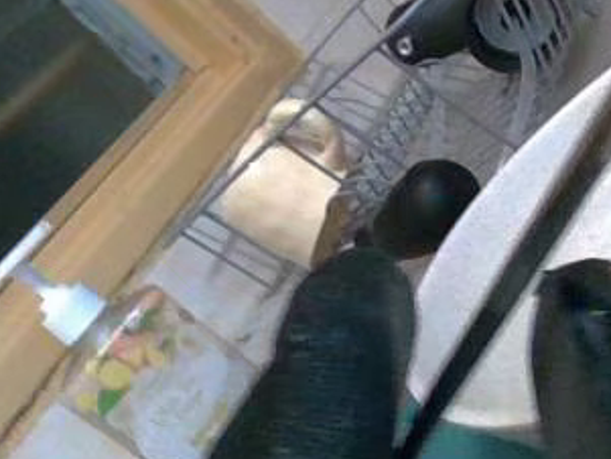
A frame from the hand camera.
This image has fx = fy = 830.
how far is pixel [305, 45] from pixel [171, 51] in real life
12.1 centimeters
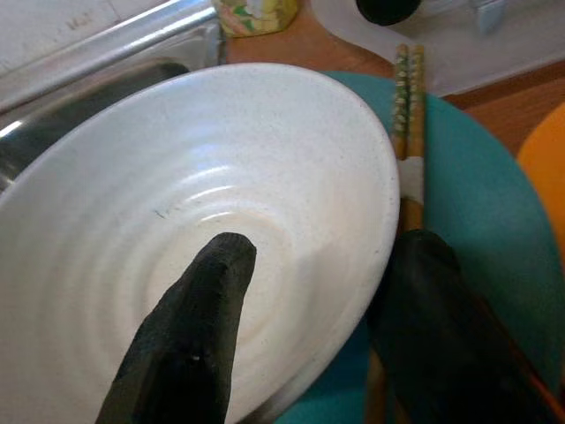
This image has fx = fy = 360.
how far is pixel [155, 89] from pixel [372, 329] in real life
14.4 centimeters
